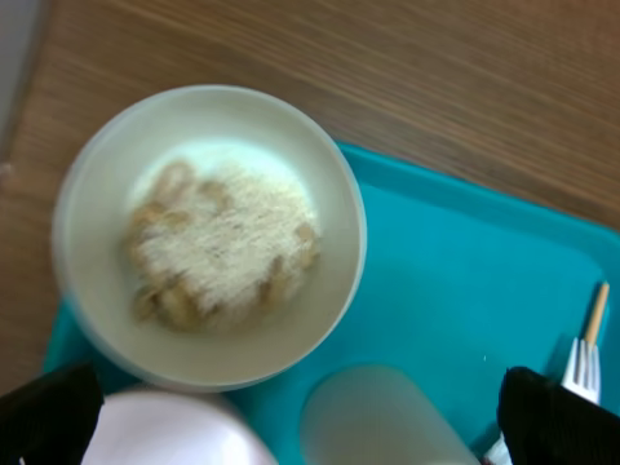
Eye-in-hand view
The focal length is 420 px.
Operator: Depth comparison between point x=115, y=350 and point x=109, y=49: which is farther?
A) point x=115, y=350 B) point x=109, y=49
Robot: B
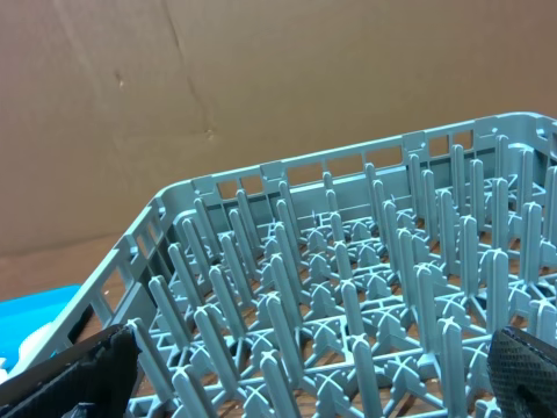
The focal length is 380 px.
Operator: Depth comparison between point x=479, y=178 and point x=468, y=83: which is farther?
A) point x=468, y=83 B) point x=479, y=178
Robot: A
